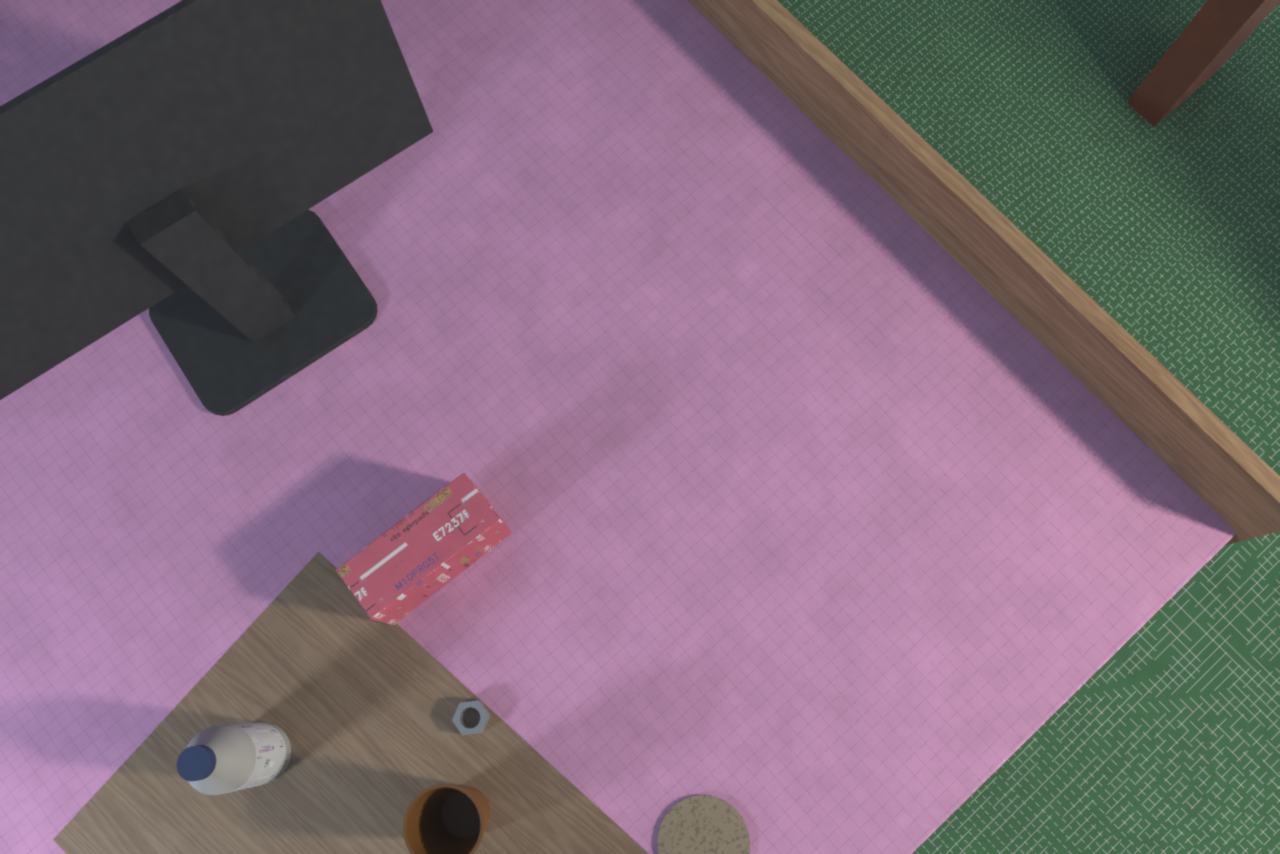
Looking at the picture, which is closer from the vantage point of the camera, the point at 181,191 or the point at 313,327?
the point at 181,191

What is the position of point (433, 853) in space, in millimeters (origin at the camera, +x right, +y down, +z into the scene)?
(-191, 395, 993)

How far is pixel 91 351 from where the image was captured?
3.953 feet

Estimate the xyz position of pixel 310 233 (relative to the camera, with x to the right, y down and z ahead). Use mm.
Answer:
(-377, -221, 1224)

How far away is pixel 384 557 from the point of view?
105.0cm

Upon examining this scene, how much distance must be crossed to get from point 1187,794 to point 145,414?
1.82m

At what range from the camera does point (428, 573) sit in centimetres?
104.6

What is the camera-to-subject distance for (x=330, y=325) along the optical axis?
1197 millimetres

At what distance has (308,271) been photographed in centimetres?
121.3

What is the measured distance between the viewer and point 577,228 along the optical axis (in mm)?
1231

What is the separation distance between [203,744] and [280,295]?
0.48 meters

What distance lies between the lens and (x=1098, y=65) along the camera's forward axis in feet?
7.45

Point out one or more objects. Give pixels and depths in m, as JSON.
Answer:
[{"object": "cup", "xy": [446, 820], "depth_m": 1.074}, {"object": "nut", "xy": [460, 713], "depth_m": 1.086}]

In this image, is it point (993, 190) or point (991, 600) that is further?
point (993, 190)

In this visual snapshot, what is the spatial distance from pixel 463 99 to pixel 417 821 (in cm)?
80.5

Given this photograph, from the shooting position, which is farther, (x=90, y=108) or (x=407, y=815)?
(x=407, y=815)

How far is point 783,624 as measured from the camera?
1.12 meters

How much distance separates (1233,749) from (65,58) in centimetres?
214.1
